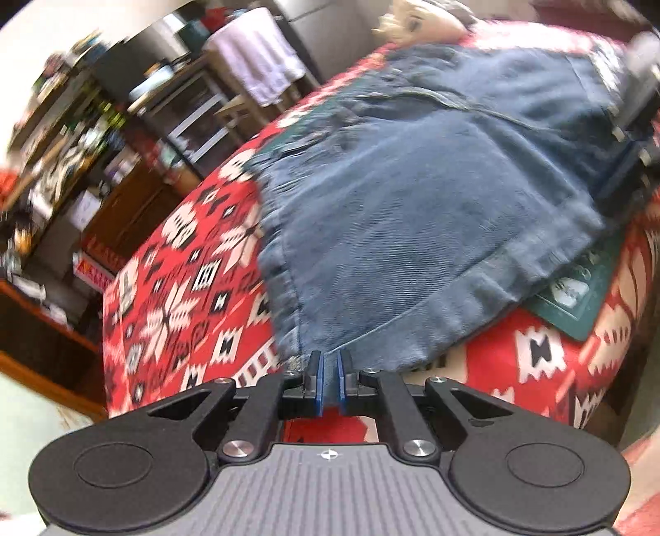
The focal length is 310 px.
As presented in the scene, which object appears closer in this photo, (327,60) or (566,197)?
(566,197)

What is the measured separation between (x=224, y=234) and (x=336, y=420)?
0.248m

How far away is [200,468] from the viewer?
4.9 centimetres

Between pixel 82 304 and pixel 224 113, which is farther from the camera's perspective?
pixel 82 304

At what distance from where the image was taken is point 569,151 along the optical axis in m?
0.165

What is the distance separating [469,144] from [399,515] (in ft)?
0.827

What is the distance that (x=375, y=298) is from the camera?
0.574 ft

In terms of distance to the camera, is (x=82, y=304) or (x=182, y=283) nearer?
(x=182, y=283)

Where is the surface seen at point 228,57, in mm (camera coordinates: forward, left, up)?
(837, 367, 836)

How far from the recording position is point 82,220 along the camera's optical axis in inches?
51.61

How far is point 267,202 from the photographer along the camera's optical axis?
11.03 inches

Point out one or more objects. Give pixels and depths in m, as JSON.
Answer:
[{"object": "red patterned cloth", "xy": [173, 289], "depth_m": 0.317}, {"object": "green cutting mat", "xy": [578, 297], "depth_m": 0.126}]

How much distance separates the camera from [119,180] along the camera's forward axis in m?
1.366

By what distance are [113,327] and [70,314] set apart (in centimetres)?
182.4

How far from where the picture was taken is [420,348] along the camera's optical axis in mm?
150

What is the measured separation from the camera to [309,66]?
153.6 centimetres

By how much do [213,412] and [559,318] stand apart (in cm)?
16.1

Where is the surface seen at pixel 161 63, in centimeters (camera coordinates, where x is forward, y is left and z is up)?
(123.0, 98.7, 131.7)
